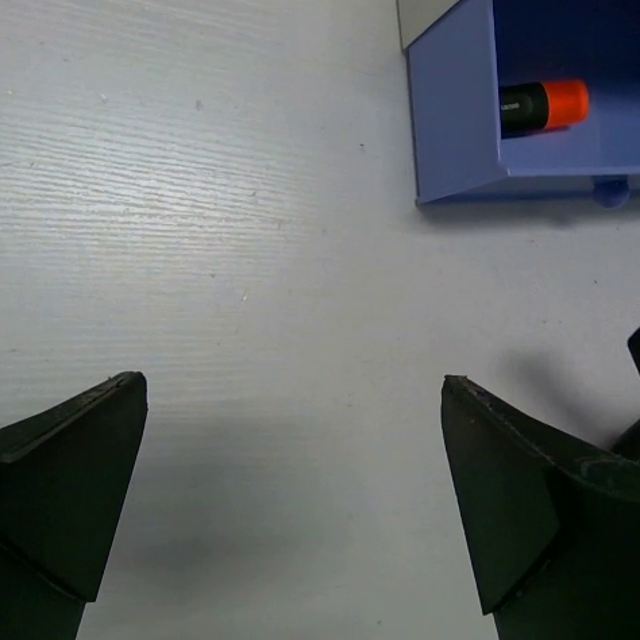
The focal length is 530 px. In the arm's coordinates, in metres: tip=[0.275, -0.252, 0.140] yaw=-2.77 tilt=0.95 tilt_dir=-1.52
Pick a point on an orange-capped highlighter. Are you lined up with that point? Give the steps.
Orange-capped highlighter: at (550, 104)
Where the gripper would land if it went straight down: (201, 360)
Offset right in the picture ≈ 0.198 m
Offset up in the picture ≈ 0.147 m
Picture right, in the arm's axes = (cos(yaw), sin(yaw)) = (cos(-2.77), sin(-2.77)) = (-0.932, -0.363)
Picture up, in the arm's axes = (-sin(yaw), cos(yaw)) = (0.363, -0.932)
Move = offset right × picture right + offset up × picture up = 0.198 × (-0.932, -0.363) + 0.147 × (0.363, -0.932) = (-0.131, -0.209) m
Goal = tip + move = (0.275, -0.252) + (-0.131, -0.209) = (0.144, -0.461) m
Distance to move = √((-0.131)² + (-0.209)²) = 0.247 m
Lined up (within 0.02 m)? 0.247 ≥ 0.02, so no
